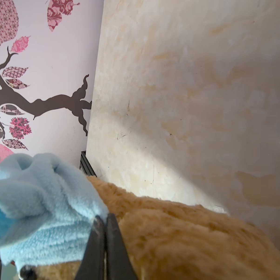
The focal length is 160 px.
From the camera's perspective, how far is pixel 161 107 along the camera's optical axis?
282 mm

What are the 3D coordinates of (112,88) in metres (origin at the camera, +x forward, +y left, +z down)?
(0.443, 0.082, -0.139)

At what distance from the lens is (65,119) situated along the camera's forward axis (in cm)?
62.4

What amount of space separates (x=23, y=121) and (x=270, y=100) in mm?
678

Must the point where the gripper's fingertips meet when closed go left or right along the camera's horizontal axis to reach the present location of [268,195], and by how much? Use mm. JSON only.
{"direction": "right", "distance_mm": 133}

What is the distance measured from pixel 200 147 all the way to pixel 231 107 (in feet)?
0.182

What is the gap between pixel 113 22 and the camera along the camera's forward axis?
1.472 ft

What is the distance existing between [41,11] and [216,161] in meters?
0.666

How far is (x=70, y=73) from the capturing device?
0.581 meters

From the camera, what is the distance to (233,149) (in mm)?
195

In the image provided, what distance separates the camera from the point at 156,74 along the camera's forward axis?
29.4cm

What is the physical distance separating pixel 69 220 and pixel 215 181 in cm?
17.2

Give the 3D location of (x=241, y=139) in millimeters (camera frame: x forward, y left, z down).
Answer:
(188, -100, -1)

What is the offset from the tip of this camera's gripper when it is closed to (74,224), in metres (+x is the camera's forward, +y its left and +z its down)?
(0.006, 0.021, 0.007)

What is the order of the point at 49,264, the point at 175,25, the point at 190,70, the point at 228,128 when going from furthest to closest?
the point at 175,25 > the point at 190,70 > the point at 228,128 > the point at 49,264

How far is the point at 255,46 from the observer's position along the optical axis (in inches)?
7.06

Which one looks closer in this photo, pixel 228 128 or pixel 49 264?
pixel 49 264

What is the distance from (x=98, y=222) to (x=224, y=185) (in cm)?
16.4

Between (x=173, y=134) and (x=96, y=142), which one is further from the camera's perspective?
(x=96, y=142)

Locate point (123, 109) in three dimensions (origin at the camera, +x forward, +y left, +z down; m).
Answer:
(0.392, 0.046, -0.072)

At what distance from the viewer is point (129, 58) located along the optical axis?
1.216ft

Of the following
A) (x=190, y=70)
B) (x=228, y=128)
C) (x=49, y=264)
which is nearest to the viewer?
(x=49, y=264)

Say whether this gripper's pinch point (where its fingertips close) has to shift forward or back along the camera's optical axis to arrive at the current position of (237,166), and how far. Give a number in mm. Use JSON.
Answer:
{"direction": "forward", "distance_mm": 98}

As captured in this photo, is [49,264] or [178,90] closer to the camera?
[49,264]

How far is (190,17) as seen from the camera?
238 mm

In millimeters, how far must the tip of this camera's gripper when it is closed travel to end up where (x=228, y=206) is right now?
157

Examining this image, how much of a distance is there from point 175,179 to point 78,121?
533 millimetres
